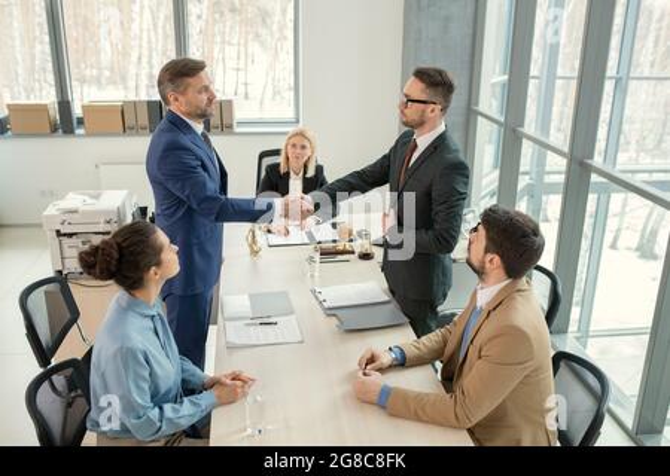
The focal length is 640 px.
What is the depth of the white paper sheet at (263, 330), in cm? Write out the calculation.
Edges: (224, 335), (300, 329)
Real size ≈ 32.8 cm
Size in the image = sqrt((300 - 224)^2 + (335 - 329)^2) = 76 px
Distance from the camera = focal length * real size / size in the image = 640 * 32.8 / 76 = 276.2 cm
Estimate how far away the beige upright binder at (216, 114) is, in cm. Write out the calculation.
Edges: (215, 99), (215, 132)
Real size ≈ 33.0 cm
Size in the image = 132 - 99 = 33 px
Distance from the camera = focal length * real size / size in the image = 640 * 33.0 / 33 = 640.0 cm
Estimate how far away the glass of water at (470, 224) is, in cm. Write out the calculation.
Edges: (473, 207), (466, 238)
Real size ≈ 26.1 cm
Size in the image = sqrt((473 - 466)^2 + (238 - 207)^2) = 32 px
Distance from the camera = focal length * real size / size in the image = 640 * 26.1 / 32 = 522.0 cm
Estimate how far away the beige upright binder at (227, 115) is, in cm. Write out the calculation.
Edges: (226, 98), (228, 132)
Real size ≈ 34.0 cm
Size in the image = sqrt((228 - 226)^2 + (132 - 98)^2) = 34 px
Distance from the camera = focal length * real size / size in the image = 640 * 34.0 / 34 = 640.0 cm
